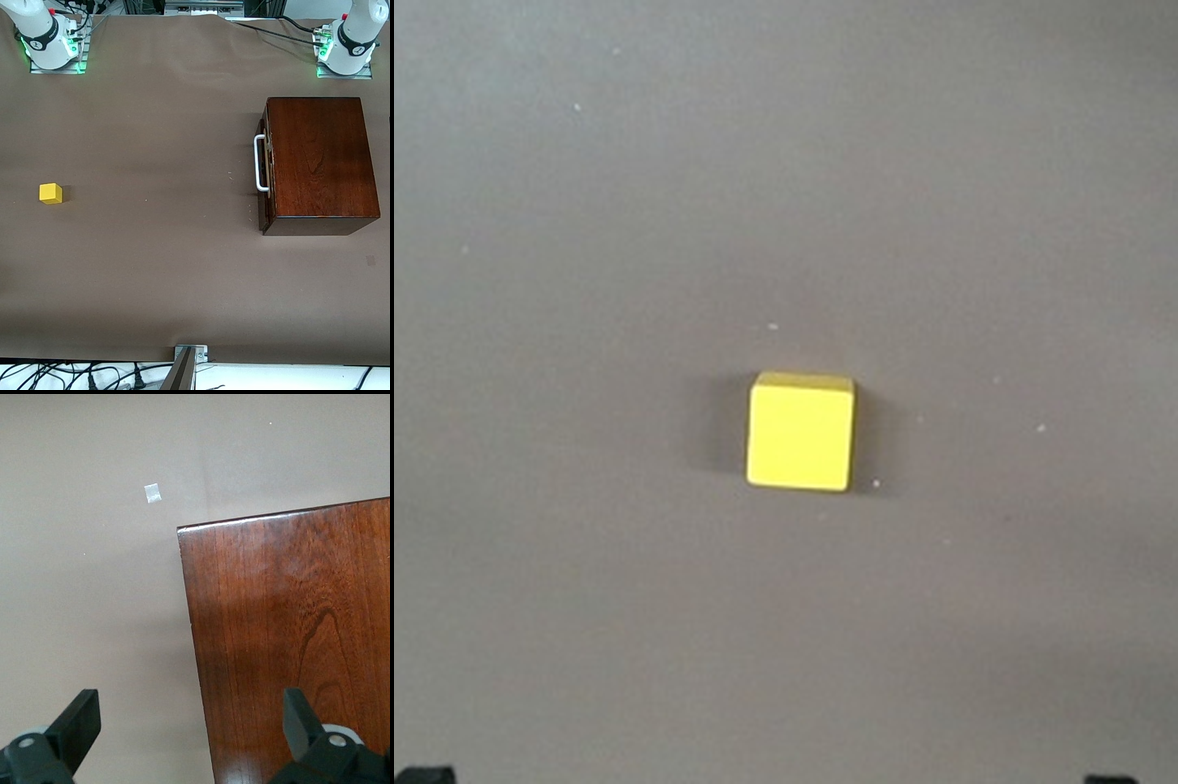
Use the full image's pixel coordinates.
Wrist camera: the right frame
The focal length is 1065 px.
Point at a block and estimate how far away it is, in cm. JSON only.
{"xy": [800, 431], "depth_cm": 52.0}
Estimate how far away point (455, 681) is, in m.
0.60
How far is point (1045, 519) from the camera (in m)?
0.57
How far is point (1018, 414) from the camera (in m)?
0.56
